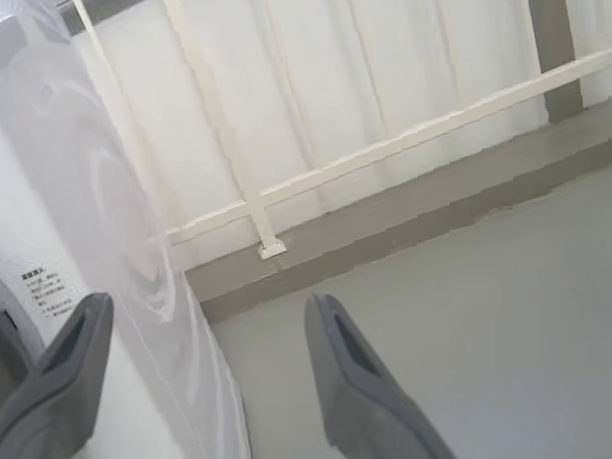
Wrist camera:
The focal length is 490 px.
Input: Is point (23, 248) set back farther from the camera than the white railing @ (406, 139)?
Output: no
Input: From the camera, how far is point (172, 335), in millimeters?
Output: ~555 millimeters
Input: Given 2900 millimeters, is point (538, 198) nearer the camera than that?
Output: yes
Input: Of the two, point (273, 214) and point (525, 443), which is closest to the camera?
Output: point (525, 443)
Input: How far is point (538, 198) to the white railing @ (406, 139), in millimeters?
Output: ~308 millimeters
